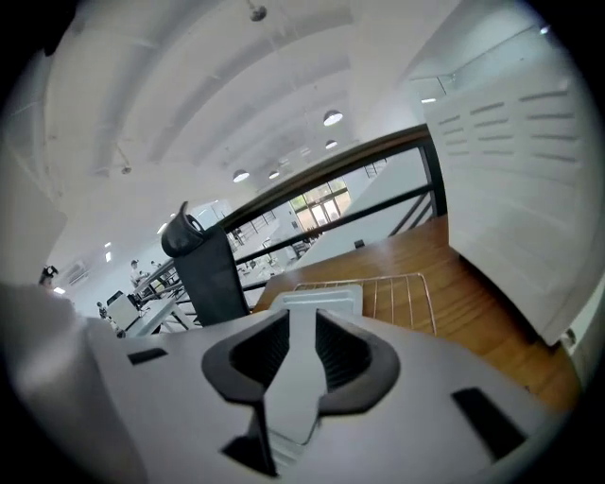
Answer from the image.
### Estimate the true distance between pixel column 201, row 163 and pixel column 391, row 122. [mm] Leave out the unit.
5534

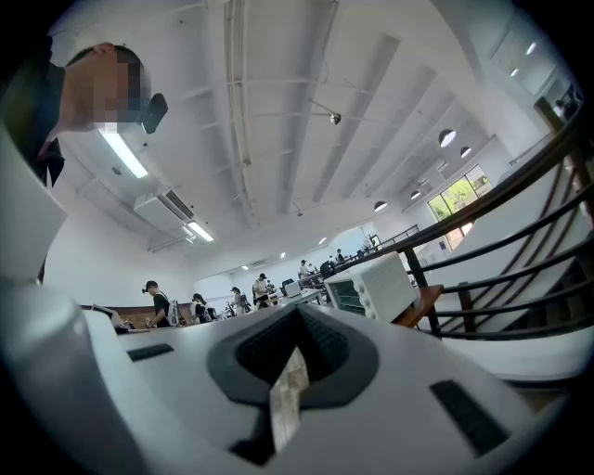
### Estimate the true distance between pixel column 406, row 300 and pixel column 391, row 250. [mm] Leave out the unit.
481

